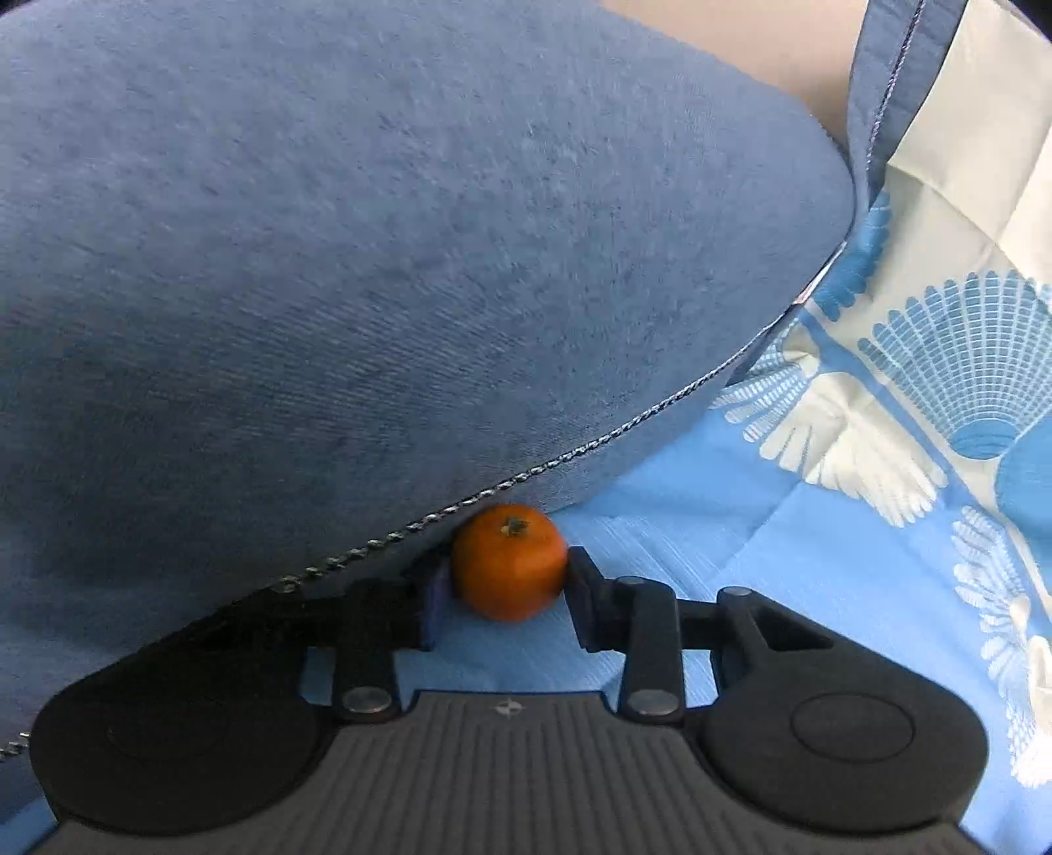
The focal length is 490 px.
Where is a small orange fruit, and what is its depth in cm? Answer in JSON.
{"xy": [509, 556], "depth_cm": 13.4}
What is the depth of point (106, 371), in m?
0.044
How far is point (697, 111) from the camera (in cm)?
11.2
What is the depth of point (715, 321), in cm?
16.4
